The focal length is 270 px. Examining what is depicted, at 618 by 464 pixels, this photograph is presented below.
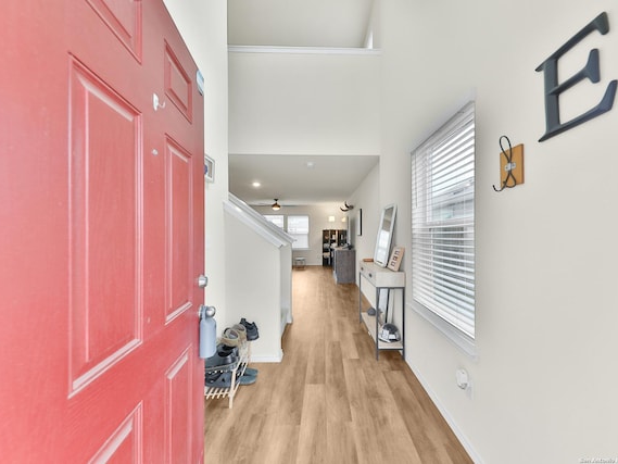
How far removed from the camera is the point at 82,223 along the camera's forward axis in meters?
0.53

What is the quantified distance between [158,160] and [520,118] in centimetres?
141

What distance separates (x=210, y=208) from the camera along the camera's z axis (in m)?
2.39

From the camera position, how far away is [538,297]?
40.8 inches

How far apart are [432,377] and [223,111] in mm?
2939

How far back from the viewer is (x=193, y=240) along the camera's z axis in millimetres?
1110

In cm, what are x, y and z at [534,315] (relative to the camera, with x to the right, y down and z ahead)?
(92, 34, 105)

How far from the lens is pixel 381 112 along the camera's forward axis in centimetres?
336

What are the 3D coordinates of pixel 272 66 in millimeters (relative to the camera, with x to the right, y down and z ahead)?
(-445, -2063, 3449)

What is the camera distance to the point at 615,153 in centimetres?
76

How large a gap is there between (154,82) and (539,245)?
56.6 inches

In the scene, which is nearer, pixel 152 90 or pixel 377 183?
pixel 152 90

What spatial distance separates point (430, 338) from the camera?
2.04 m

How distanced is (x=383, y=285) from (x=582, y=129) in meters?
1.99

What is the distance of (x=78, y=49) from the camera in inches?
20.0

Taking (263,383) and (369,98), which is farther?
(369,98)

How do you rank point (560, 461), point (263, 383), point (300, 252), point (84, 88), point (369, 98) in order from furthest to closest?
point (300, 252)
point (369, 98)
point (263, 383)
point (560, 461)
point (84, 88)

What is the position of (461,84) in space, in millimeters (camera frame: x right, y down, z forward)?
(916, -885, 1584)

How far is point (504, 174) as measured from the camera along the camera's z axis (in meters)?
1.21

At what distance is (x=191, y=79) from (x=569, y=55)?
138 cm

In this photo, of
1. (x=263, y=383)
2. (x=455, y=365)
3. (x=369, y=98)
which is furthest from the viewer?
(x=369, y=98)

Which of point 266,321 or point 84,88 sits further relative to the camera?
point 266,321

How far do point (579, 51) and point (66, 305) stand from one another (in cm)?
156
